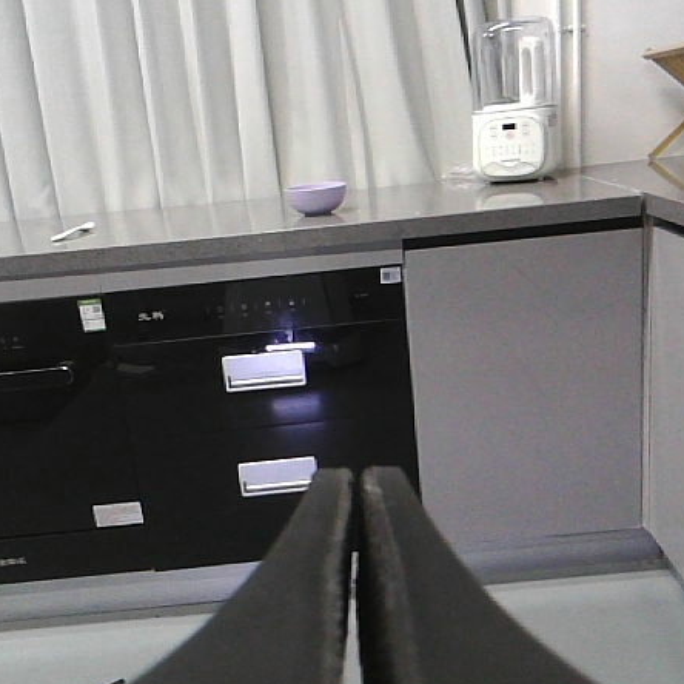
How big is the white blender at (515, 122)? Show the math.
Physical span ≈ 34.4 cm
Edges: (514, 21), (517, 179)
Apparent span = sqrt((517 - 514)^2 + (179 - 21)^2) = 158 px
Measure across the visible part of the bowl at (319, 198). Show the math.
Physical span ≈ 11.5 cm
Edges: (289, 202), (344, 195)
Apparent span = sqrt((344 - 289)^2 + (202 - 195)^2) = 55 px
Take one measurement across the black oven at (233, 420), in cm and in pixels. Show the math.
Physical span ≈ 55.5 cm
Edges: (129, 432), (411, 402)
Apparent span = sqrt((411 - 129)^2 + (432 - 402)^2) = 284 px
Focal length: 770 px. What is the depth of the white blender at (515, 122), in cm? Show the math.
Depth = focal length * physical span / apparent span = 770 * 34.4 / 158 = 167.6 cm
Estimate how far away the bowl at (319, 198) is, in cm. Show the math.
Depth = focal length * physical span / apparent span = 770 * 11.5 / 55 = 161.0 cm
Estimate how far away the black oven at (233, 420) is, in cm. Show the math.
Depth = focal length * physical span / apparent span = 770 * 55.5 / 284 = 150.5 cm
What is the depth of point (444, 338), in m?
1.454
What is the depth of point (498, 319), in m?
1.447
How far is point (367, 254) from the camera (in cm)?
141.0
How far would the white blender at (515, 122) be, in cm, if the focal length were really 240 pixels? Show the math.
Depth = focal length * physical span / apparent span = 240 * 34.4 / 158 = 52.3 cm
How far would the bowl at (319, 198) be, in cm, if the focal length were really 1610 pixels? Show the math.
Depth = focal length * physical span / apparent span = 1610 * 11.5 / 55 = 336.6 cm
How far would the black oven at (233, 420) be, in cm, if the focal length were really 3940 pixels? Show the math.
Depth = focal length * physical span / apparent span = 3940 * 55.5 / 284 = 770.0 cm
